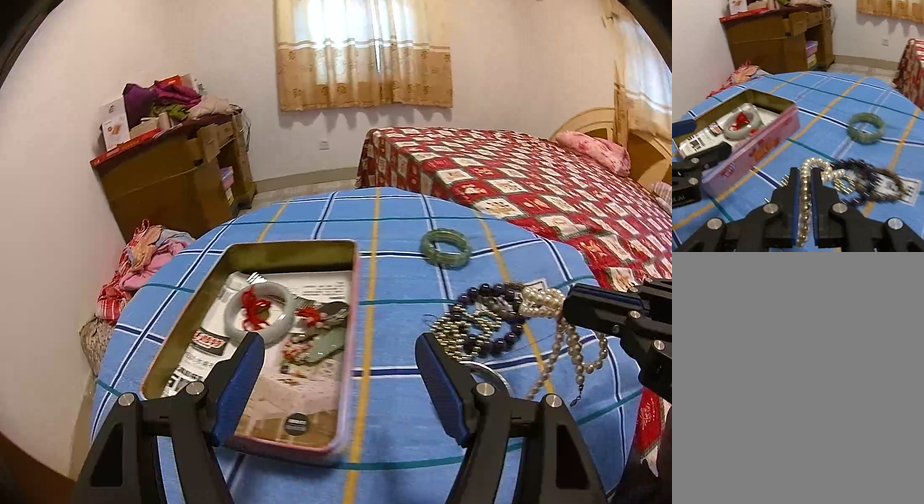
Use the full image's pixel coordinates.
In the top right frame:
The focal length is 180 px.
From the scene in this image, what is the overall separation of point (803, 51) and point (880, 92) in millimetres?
1175

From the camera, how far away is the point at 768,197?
21.1cm

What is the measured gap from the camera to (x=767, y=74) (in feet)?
4.33

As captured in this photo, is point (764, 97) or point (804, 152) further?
point (764, 97)

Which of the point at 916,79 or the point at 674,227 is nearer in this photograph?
the point at 674,227

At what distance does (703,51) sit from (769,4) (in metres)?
0.62

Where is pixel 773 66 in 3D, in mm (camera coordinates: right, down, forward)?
(-189, -451, 1313)

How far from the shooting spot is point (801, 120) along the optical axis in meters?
0.33

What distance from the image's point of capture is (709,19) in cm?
110.0

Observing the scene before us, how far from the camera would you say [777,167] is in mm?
251

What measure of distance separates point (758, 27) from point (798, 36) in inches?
12.28

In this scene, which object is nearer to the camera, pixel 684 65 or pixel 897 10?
pixel 684 65

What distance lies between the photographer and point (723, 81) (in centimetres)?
141.4

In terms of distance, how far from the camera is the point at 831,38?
6.545 ft

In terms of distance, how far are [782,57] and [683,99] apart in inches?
31.03

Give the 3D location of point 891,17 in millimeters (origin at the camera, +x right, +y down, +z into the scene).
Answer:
(1003, -1183, 1504)

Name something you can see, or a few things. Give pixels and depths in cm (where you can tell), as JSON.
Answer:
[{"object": "blue plaid cloth", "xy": [866, 90], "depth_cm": 37.0}, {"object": "pearl necklace", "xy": [808, 191]}]

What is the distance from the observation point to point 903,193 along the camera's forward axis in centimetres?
17.6
